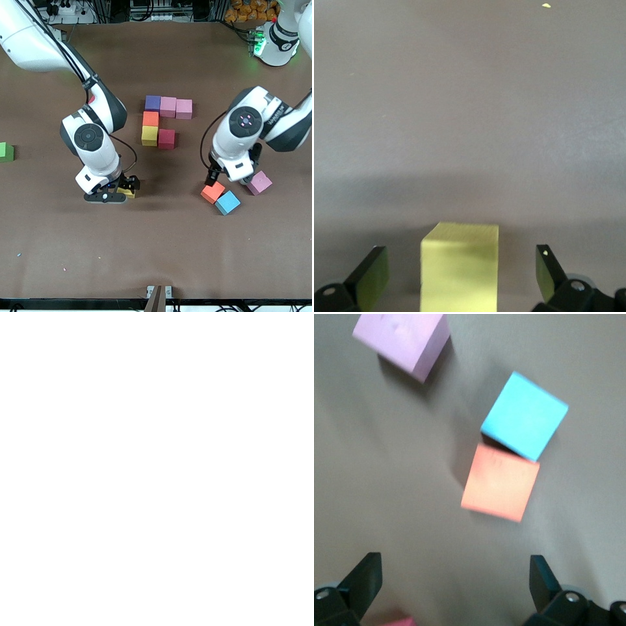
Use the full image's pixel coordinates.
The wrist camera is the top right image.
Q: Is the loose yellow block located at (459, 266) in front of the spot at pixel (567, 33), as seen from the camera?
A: yep
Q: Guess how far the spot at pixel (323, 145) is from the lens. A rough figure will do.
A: 11 inches
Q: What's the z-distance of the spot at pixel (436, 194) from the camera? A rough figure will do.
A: 10 inches
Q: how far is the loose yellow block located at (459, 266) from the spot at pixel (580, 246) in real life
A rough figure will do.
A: 5 inches
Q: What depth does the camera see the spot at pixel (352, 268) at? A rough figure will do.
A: 10 inches
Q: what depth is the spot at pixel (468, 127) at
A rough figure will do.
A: 10 inches
